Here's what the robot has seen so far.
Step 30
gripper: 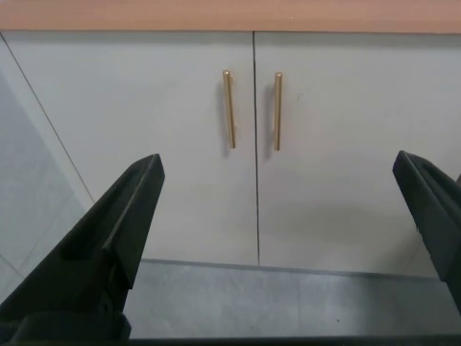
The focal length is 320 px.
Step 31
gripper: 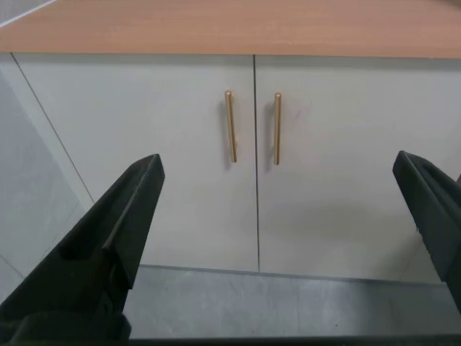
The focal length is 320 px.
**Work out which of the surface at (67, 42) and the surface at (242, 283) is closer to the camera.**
The surface at (67, 42) is nearer.

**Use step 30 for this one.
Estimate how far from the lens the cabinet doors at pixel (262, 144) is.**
I'd say 59.8 cm.

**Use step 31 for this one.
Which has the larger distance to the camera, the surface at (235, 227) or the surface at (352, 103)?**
Farther: the surface at (235, 227)

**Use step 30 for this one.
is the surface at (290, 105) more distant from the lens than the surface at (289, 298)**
no

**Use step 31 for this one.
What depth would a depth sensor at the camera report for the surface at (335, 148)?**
It's roughly 57.9 cm from the lens.

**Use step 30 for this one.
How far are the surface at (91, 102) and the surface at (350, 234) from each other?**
Approximately 64.3 cm.

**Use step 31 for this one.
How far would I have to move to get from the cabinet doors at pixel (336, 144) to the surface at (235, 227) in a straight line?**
My estimate is 34.0 cm.

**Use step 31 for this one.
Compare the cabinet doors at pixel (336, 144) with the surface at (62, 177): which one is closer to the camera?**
I'd say the cabinet doors at pixel (336, 144).

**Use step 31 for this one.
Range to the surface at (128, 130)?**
61.5 cm or so.

